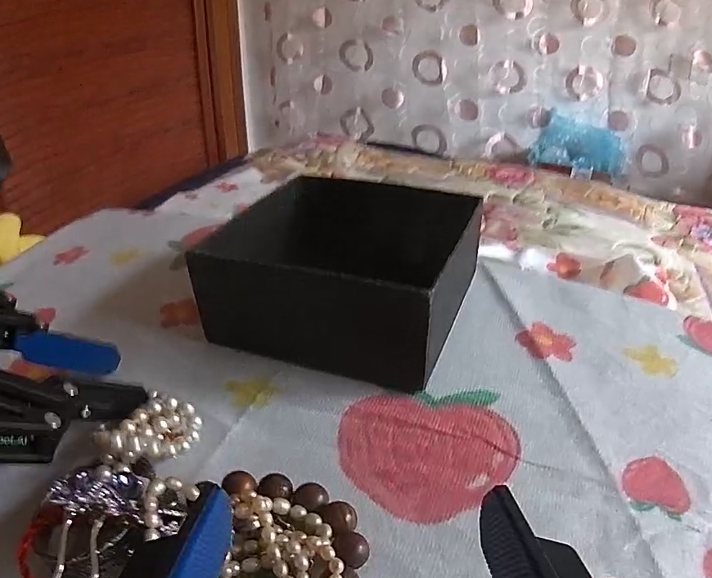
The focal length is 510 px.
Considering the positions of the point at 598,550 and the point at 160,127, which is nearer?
the point at 598,550

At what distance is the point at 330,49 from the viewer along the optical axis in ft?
6.696

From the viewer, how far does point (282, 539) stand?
5.75 inches

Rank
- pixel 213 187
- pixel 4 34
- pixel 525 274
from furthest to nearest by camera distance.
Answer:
pixel 213 187
pixel 4 34
pixel 525 274

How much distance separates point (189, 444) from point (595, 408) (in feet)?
0.623

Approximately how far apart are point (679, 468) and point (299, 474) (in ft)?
0.558

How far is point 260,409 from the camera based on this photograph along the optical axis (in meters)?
0.225

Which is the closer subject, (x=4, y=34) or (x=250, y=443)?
(x=250, y=443)

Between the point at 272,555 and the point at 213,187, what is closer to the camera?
the point at 272,555

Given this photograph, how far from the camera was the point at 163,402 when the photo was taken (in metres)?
0.213

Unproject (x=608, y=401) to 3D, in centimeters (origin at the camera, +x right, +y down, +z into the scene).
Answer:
(12.5, 5.2, 22.3)

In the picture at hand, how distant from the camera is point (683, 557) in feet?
0.474

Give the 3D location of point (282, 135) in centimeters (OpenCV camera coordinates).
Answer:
(-34.5, -74.6, 233.1)

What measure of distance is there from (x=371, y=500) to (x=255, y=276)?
114mm

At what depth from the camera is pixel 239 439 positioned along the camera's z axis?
0.209 meters

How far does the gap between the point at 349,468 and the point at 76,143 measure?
3.351ft

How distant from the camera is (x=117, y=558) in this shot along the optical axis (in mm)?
134

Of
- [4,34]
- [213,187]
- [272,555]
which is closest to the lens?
[272,555]

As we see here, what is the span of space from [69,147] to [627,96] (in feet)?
6.152

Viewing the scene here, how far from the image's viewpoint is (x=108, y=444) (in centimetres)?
17.6

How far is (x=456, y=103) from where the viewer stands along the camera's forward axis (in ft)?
6.455

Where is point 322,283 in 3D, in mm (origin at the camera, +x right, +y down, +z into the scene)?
(-14, -3, 219)

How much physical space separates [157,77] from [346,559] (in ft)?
4.089
